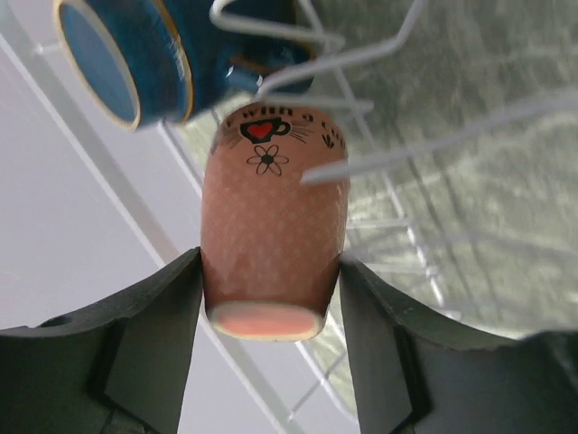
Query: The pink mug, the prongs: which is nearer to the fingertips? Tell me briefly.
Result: Go with the pink mug.
